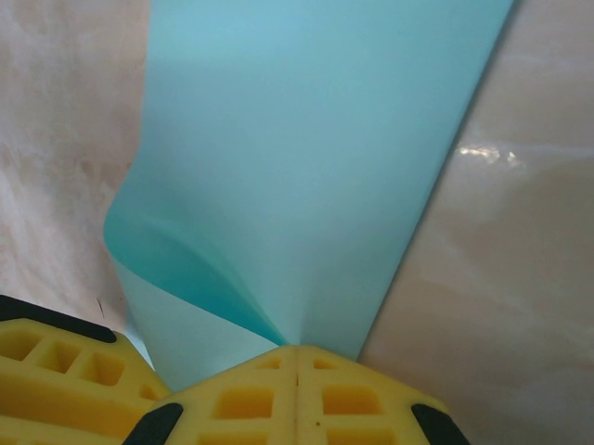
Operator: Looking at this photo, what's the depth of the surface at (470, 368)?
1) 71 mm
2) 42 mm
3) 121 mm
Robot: 1)
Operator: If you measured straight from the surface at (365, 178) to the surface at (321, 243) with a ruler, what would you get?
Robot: 19 mm
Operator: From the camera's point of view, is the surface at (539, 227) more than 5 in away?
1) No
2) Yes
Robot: 1)
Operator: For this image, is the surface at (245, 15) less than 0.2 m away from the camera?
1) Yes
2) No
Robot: 1)
